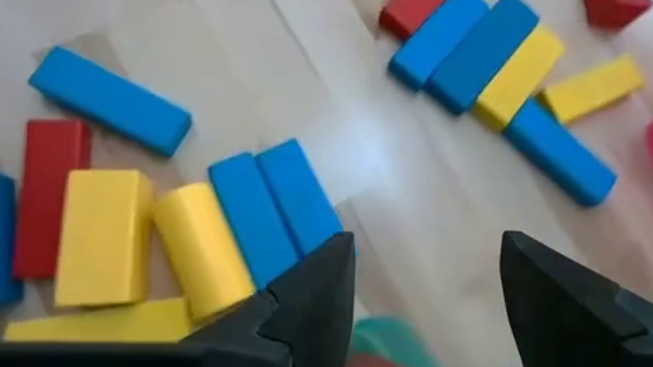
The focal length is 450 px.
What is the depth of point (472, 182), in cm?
27.5
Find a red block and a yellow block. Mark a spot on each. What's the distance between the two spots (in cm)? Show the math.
Red block: at (58, 137), depth ≈ 21.7 cm
Yellow block: at (208, 265), depth ≈ 20.6 cm
Offset in the image plane ≈ 9.8 cm
Depth offset = 21.7 - 20.6 = 1.1 cm
Straight-line distance = √(offset in the image plane² + depth offset²) = √(9.8² + 1.1²) = 9.9 cm
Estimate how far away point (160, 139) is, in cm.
22.8
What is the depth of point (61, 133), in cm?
21.8
